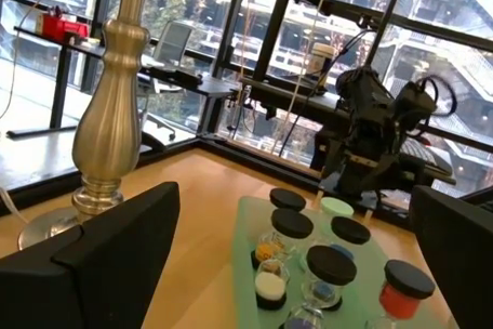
For a straight-on approach to the tray at <361, 307>, what lateral and vertical repositioning does the gripper need first? In cm, please. Answer in JSON. Count right and down as positive.
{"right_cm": 11.3, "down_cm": 28.5}
After a 33 cm push forward along its pointing axis, is the end effector still shy of the tray at <361, 307>? Answer in JSON.
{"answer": false}
